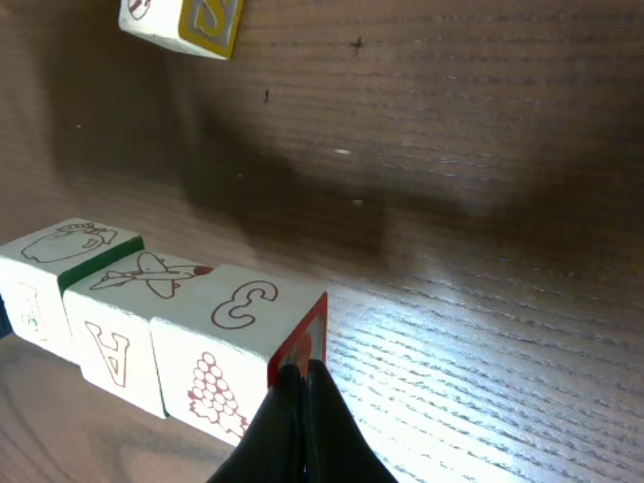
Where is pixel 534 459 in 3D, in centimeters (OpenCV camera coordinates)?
(6.1, 6.3, 13.0)

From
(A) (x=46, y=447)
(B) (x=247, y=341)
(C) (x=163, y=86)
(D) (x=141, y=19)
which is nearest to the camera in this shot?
(B) (x=247, y=341)

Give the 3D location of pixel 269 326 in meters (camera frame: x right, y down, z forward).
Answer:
(-0.011, 0.018, 0.092)

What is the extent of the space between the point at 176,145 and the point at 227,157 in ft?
0.09

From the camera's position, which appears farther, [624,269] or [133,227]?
[133,227]

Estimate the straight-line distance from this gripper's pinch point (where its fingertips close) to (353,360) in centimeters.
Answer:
6.1

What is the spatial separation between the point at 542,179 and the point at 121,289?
116mm

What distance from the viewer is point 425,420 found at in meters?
0.14

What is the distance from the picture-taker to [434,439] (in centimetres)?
14.2

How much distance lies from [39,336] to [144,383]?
4.1cm

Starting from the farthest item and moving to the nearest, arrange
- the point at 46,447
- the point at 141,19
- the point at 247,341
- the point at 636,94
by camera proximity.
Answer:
the point at 46,447, the point at 141,19, the point at 636,94, the point at 247,341

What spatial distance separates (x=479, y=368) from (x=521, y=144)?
0.219ft

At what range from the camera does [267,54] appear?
15.9 cm

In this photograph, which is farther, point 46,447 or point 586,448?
point 46,447

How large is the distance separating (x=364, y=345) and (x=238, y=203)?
0.235 ft

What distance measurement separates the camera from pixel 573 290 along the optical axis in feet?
0.40

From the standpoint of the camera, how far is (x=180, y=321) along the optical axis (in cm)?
9.3

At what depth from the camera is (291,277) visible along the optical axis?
0.16 m

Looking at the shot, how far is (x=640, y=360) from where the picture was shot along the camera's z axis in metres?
0.12

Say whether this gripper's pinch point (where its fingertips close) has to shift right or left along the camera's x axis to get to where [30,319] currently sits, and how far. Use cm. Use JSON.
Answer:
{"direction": "left", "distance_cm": 7.5}

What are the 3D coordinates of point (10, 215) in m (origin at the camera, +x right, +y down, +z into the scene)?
(-0.184, -0.015, 0.242)

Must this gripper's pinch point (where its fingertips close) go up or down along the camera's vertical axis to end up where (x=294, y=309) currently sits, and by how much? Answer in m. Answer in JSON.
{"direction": "up", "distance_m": 0.019}

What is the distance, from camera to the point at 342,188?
5.90 inches

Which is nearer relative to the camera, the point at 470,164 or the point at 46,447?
the point at 470,164

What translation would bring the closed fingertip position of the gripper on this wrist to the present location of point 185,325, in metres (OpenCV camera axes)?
(-0.022, -0.016, -0.003)

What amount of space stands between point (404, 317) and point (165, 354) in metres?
0.08

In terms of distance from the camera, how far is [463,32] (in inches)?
5.12
